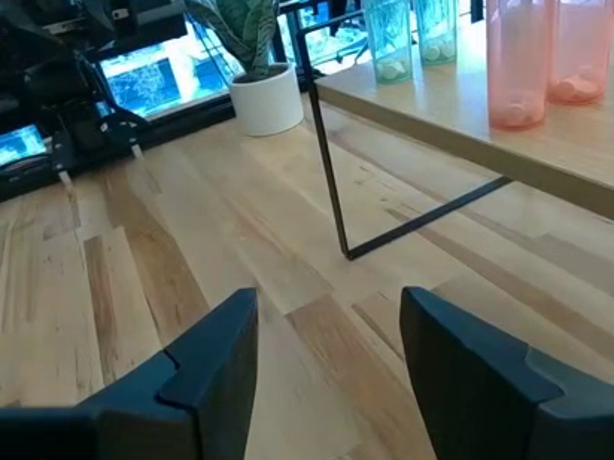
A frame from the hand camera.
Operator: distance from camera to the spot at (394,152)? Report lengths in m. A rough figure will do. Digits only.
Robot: 0.54
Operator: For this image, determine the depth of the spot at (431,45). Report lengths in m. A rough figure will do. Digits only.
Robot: 0.29
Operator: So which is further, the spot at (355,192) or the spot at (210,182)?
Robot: spot at (210,182)
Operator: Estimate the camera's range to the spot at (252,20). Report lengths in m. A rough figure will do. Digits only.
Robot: 0.60
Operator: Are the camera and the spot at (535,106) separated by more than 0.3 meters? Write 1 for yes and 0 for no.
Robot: 0
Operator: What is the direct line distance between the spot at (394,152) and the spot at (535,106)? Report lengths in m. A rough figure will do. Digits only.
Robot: 0.34
